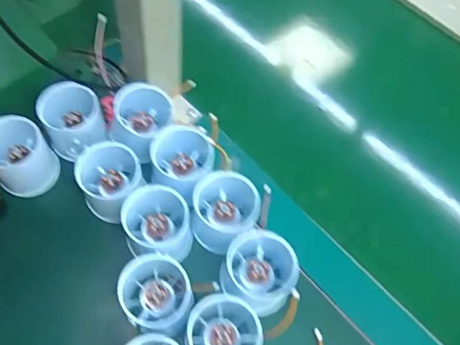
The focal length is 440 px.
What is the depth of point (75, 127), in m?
0.37
